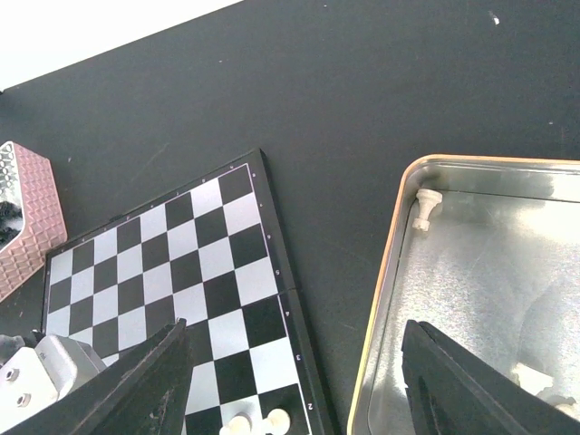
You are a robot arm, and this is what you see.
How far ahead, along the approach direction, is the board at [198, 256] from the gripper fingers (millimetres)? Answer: 194 mm along the approach axis.
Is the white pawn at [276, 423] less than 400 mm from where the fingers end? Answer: yep
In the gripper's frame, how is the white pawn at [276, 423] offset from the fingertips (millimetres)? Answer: Move the gripper 10 mm left, 149 mm down and 76 mm forward.
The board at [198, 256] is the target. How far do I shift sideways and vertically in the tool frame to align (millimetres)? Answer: The in-plane displacement from the gripper axis to the board at [198, 256] amounts to 84 mm left and 95 mm down.
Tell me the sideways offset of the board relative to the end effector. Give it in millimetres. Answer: 84 mm left to line up with the board.
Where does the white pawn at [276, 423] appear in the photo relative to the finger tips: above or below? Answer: In the photo, the white pawn at [276, 423] is below the finger tips.
